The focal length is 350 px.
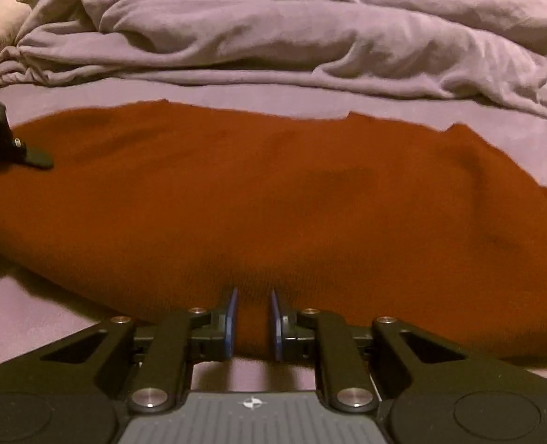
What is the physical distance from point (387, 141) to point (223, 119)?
0.159 metres

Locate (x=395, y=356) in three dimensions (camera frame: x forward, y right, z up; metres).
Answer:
(0.073, 0.028, -0.031)

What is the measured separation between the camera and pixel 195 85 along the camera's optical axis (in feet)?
1.593

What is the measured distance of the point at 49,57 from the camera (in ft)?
1.748

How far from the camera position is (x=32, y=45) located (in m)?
0.569

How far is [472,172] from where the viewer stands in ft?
0.839

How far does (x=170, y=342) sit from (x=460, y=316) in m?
0.152

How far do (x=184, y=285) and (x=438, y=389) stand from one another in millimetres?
129

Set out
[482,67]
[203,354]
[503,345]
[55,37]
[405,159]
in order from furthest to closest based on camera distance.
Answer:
[55,37], [482,67], [405,159], [503,345], [203,354]

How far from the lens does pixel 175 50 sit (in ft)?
1.584

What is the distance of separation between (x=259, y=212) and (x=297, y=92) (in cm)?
28.1

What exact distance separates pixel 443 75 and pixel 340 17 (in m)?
0.168

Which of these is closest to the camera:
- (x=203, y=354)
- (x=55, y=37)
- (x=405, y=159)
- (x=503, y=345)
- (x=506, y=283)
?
(x=203, y=354)

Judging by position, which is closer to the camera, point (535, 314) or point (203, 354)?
point (203, 354)

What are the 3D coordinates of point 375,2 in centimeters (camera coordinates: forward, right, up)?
(49.5, 18.0, 37.3)

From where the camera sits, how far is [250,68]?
470mm

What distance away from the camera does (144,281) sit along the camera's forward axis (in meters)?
0.163

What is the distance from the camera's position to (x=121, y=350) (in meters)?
0.074

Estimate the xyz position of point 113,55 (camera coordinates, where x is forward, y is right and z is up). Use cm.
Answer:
(50.3, -26.9, 28.4)

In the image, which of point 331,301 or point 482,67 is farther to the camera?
point 482,67

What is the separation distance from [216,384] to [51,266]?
0.111 meters

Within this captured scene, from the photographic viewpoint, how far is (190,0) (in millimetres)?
504
